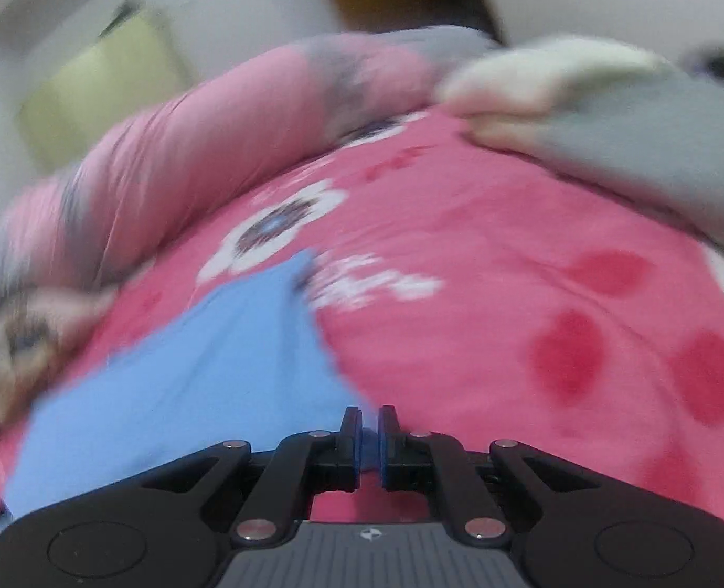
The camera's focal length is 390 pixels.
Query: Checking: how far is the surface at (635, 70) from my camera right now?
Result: I'd estimate 286 mm.
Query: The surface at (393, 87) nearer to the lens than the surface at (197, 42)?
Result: Yes.
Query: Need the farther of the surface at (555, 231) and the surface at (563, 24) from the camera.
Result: The farther one is the surface at (563, 24).
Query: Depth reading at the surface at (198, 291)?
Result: It's 514 mm away.
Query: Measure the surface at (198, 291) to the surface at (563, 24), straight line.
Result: Straight line: 1673 mm.
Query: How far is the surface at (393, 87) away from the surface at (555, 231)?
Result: Looks like 750 mm.
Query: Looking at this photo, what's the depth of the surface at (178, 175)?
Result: 720 mm.
